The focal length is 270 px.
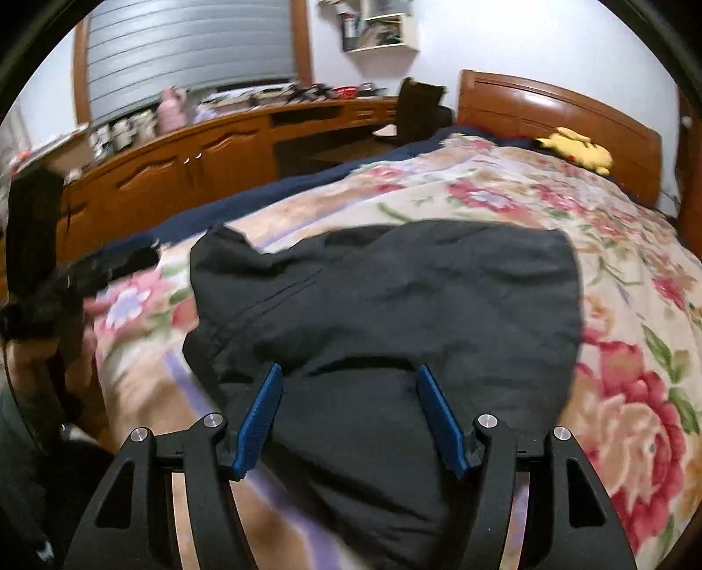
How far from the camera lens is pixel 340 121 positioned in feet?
4.39

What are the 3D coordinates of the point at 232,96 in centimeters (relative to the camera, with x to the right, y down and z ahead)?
(-67.2, -108.9, 118.2)

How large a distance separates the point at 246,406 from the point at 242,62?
1.80 m

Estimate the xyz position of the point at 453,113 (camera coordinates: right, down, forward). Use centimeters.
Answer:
(63.8, -111.9, 142.6)

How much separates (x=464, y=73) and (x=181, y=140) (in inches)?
63.81

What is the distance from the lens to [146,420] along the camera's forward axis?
0.550 feet

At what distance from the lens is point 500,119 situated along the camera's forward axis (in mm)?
1245

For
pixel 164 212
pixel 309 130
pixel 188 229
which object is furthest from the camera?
pixel 309 130

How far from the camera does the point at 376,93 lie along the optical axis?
66.30 inches

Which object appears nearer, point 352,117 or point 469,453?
point 469,453

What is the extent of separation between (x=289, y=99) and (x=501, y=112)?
1224 millimetres

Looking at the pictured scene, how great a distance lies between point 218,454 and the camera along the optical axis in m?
0.06

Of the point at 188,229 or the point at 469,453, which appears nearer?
the point at 469,453

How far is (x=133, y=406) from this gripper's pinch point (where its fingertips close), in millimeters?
212

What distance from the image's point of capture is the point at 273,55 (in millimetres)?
1216

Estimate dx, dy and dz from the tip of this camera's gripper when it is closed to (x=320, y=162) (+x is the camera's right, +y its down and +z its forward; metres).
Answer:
(-0.161, -0.669, 1.151)

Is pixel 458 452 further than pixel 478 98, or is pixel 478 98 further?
pixel 478 98

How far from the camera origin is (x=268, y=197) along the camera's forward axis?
61.0 centimetres

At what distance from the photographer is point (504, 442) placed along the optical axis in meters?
0.06

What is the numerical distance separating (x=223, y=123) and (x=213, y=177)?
8.79 inches

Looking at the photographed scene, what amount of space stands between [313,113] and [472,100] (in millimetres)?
971

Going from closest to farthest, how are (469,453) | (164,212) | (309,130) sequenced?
(469,453) → (164,212) → (309,130)

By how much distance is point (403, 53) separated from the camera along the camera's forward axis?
138.7cm

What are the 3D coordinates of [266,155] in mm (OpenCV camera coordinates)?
(-378, -590, 1085)

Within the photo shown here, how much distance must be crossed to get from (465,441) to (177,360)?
0.26 meters

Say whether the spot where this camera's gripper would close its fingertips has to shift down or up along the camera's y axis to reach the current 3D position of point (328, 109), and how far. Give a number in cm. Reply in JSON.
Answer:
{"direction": "up", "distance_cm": 99.3}

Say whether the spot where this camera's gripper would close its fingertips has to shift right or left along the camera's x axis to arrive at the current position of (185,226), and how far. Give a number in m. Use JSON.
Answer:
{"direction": "left", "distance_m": 0.346}
